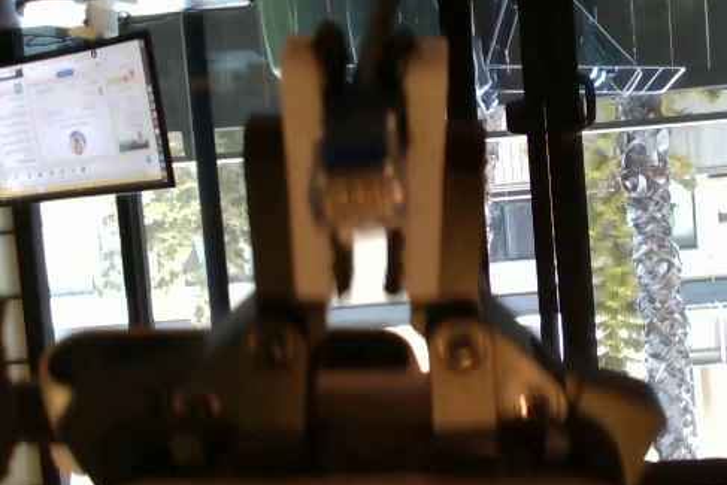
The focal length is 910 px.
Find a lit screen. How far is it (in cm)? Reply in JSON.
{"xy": [82, 118], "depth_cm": 191.4}
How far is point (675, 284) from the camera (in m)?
2.680
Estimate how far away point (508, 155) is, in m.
2.622
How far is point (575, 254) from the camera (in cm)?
250.3
